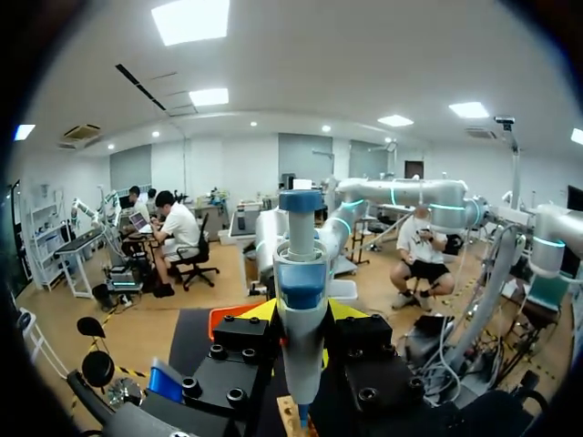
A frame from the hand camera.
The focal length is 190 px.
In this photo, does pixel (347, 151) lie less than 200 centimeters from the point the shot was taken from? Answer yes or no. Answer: no
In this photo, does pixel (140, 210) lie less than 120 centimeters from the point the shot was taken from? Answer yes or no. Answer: no
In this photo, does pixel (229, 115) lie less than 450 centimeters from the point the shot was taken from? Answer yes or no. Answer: yes
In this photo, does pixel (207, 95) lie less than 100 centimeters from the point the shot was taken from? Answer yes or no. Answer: no
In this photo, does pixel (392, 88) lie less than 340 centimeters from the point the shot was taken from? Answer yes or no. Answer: yes
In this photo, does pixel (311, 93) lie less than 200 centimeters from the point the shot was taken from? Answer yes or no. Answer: no
